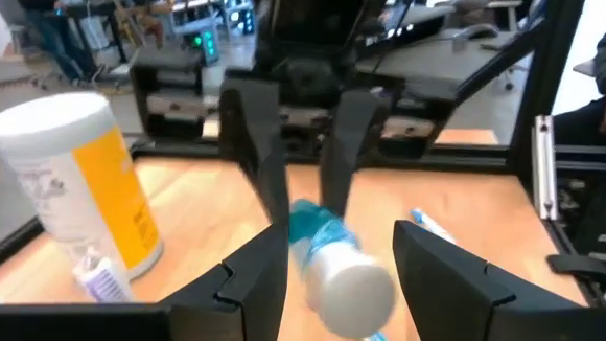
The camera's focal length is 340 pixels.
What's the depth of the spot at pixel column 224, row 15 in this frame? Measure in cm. 509.1 cm
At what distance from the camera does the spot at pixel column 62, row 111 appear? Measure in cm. 34.1 cm
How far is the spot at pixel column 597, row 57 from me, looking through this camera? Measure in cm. 112.3 cm
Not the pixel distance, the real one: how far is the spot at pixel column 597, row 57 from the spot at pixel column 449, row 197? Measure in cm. 106.8 cm
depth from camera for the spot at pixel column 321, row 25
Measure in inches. 7.3 in
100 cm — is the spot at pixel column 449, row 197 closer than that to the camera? yes
